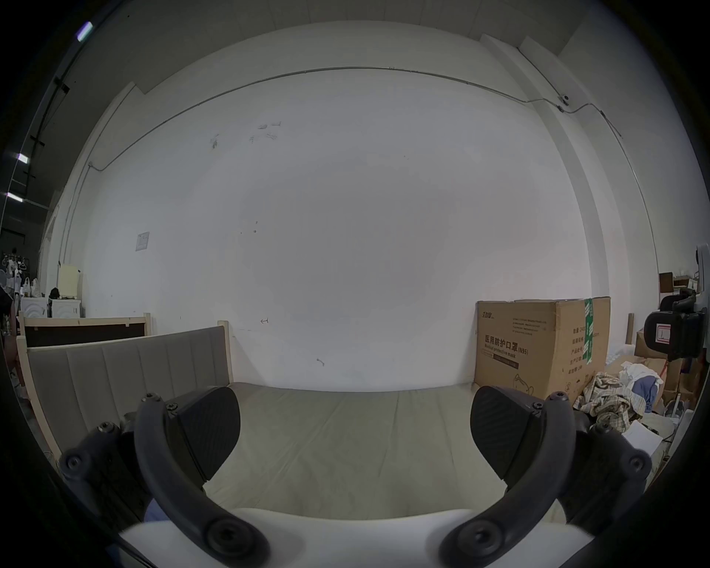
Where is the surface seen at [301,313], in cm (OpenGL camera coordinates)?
(-30.7, -16.4, -114.9)

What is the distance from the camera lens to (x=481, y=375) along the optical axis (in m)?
1.009

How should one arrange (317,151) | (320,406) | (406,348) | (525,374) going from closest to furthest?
(525,374) < (320,406) < (406,348) < (317,151)

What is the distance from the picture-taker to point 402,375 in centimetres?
110.2

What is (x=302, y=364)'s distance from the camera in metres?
1.126

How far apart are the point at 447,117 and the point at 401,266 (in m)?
1.305

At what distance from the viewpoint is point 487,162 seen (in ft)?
3.831

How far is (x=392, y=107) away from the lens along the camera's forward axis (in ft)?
4.038

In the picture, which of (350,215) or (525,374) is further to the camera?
(350,215)

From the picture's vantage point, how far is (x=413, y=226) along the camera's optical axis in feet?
3.809

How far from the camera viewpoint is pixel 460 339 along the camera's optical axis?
1107 mm

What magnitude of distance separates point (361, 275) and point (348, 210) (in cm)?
39.1

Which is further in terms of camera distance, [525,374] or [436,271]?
[436,271]

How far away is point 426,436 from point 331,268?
3.079ft

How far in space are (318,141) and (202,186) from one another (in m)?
0.970

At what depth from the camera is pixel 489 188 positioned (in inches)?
45.54

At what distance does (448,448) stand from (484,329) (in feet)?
2.390

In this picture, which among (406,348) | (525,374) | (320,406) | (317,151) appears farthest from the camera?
(317,151)

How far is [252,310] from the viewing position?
3.804 ft

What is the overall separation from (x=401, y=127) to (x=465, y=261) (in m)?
1.047

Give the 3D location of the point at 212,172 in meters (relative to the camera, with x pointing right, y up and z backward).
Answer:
(-1.127, 0.888, -1.249)

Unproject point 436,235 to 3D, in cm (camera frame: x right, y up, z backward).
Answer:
(47.5, 29.2, -115.3)

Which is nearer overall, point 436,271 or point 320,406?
point 320,406
